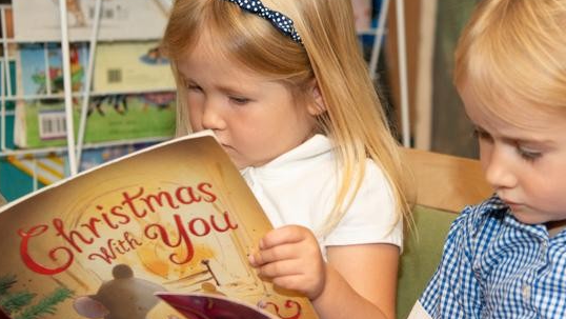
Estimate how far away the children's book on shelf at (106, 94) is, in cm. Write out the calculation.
Edges: (15, 96), (174, 94)
Physical size: about 29.7 cm
Size in the image = sqrt((174 - 15)^2 + (96 - 94)^2) = 159 px
Focal length: about 1110 px
Depth = focal length * physical size / size in the image = 1110 * 29.7 / 159 = 207.3 cm
